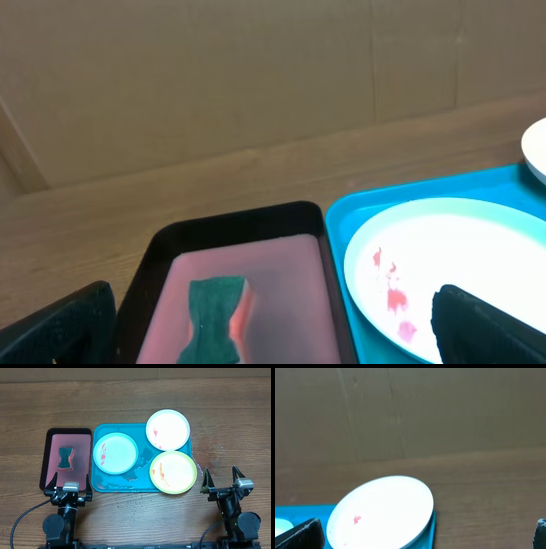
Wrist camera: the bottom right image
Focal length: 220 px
Which way to the white plate at (382, 513) from the tool tip, left or right? Answer in a sentence.
Horizontally, the white plate at (382, 513) is offset from the gripper to the left.

How far away along the pointing direction is the white plate at (382, 513) from the gripper fingertips in metres? Answer in a sentence.
Along the gripper's pointing direction, the white plate at (382, 513) lies ahead of the fingertips by 0.253 m.

